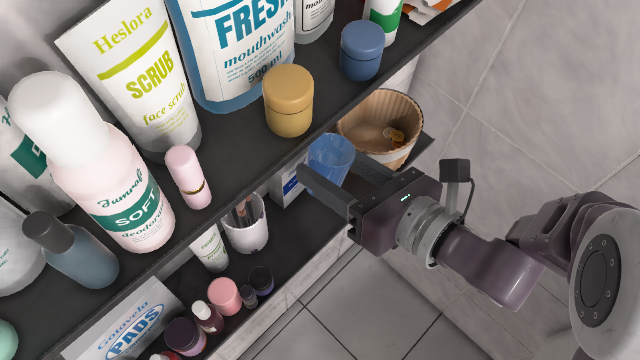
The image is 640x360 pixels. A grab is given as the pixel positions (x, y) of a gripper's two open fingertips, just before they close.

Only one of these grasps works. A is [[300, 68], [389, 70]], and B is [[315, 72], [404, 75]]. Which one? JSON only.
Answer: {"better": "B", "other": "blocked"}

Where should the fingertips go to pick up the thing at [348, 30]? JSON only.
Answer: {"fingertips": [[324, 44], [389, 83]]}

